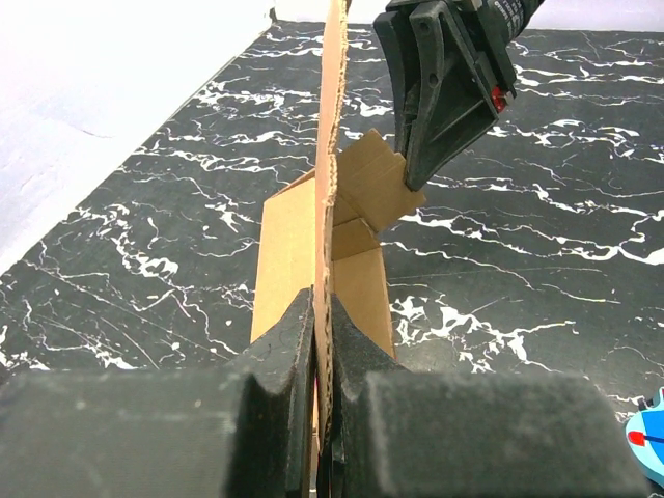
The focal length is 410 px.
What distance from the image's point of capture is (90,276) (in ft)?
1.372

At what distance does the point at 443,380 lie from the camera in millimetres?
33

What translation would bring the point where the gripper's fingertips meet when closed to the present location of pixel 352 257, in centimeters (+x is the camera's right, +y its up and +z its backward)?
(2.6, 1.4, -20.8)

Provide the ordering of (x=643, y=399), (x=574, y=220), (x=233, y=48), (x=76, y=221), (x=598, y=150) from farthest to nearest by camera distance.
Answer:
(x=233, y=48) > (x=76, y=221) > (x=598, y=150) > (x=574, y=220) > (x=643, y=399)

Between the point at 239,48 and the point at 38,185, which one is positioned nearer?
the point at 38,185

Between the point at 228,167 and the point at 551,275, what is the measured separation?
36.3cm

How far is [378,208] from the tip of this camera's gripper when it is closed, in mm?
186

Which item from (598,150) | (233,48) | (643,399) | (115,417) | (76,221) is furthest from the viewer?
(233,48)

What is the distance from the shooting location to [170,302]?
0.378 m

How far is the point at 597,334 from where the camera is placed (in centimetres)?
29.0

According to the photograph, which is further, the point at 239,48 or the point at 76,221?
the point at 239,48

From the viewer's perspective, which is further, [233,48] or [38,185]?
[233,48]

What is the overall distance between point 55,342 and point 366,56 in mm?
541

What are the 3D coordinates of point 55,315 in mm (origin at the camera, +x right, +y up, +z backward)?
(-263, -63, -393)

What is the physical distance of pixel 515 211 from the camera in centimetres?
37.3

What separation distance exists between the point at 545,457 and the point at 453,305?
309 mm

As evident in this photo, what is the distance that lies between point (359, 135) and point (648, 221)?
29.7cm

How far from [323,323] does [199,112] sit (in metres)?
0.563

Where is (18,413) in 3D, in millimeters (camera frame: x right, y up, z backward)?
(-24, -13, -31)

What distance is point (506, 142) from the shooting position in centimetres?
43.3

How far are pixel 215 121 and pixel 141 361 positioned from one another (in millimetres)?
353

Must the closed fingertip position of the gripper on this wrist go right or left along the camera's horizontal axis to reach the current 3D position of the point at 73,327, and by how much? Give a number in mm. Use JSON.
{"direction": "left", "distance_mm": 235}

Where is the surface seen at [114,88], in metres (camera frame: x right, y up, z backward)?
(-0.282, 0.219, -0.540)

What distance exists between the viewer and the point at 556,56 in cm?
51.9

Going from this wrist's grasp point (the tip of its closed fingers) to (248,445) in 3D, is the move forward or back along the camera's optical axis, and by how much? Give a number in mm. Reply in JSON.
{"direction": "back", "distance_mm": 111}

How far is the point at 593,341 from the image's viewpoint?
28.7 centimetres

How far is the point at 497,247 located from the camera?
0.352 metres
